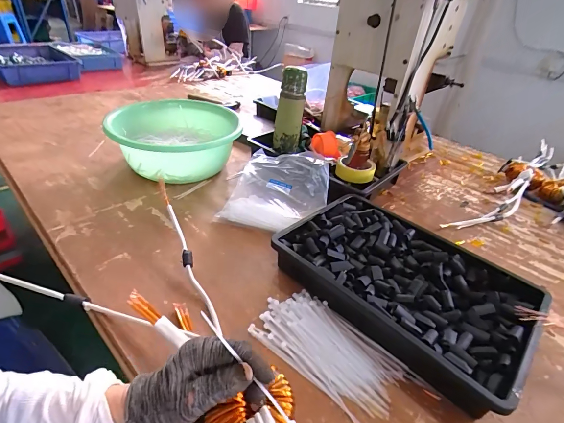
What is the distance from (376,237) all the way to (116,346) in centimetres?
43.5

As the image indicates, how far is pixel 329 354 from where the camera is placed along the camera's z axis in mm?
433

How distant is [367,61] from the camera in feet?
2.991

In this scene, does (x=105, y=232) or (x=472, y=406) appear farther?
(x=105, y=232)

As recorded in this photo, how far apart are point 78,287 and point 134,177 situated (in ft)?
1.062

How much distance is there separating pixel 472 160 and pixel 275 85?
102.4 centimetres

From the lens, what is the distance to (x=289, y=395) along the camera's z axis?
33.6 cm

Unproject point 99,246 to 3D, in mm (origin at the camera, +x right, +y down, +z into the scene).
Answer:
(-322, 61, 566)

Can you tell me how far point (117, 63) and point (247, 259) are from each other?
1.474m

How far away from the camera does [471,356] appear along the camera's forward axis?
0.405 meters

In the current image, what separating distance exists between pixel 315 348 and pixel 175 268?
267 millimetres

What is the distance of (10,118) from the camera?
95.8cm

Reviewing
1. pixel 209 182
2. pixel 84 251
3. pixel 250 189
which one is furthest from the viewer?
pixel 209 182

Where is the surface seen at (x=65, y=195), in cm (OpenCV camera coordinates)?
(-46.1, -3.5, 68.2)

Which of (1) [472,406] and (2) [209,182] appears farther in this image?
(2) [209,182]

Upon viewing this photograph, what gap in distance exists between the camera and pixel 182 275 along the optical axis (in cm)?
52.8

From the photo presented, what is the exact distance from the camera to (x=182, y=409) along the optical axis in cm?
27.3

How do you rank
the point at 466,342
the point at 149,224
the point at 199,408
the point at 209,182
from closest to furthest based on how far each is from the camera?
1. the point at 199,408
2. the point at 466,342
3. the point at 149,224
4. the point at 209,182

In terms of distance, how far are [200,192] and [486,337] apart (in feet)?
1.952

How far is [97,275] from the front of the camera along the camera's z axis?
0.509 meters

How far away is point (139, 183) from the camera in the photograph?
745mm

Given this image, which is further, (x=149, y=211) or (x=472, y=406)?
(x=149, y=211)

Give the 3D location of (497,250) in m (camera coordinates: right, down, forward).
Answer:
(0.441, 0.081, 0.657)
